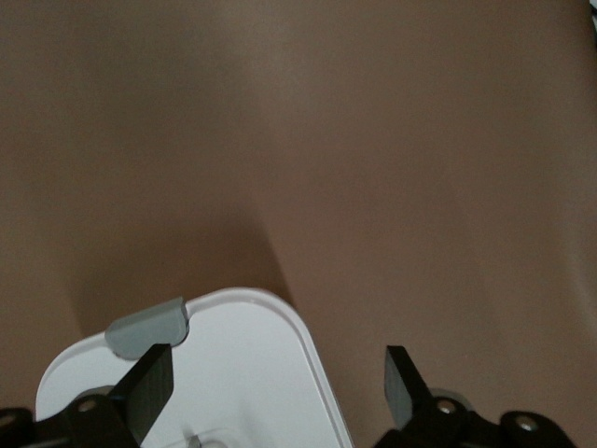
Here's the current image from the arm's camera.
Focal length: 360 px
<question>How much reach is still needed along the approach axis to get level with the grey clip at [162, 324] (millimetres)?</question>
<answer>112</answer>
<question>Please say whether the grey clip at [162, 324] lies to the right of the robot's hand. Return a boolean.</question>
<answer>false</answer>
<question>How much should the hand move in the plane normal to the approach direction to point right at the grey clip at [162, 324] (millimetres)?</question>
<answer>left by 97, down by 22</answer>
